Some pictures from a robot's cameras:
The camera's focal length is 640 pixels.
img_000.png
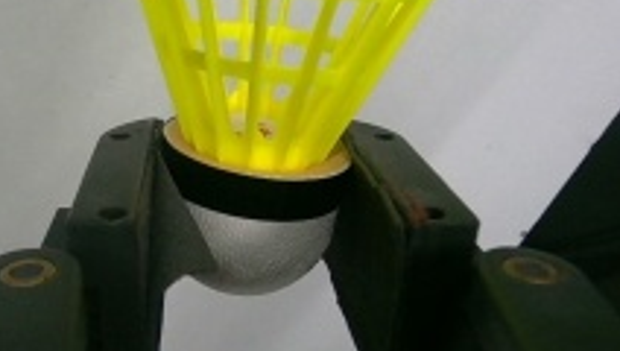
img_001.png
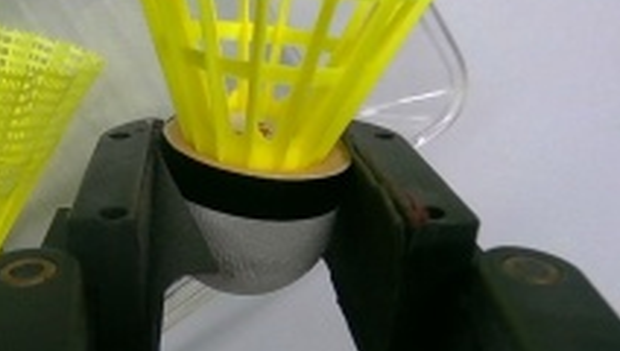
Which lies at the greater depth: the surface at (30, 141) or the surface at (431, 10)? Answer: the surface at (431, 10)
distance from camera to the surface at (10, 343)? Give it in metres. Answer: 0.058 metres
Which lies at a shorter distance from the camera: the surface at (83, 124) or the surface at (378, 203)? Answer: the surface at (378, 203)
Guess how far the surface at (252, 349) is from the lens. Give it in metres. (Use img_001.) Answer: 0.201 metres
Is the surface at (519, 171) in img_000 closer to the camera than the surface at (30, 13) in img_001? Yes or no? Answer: no
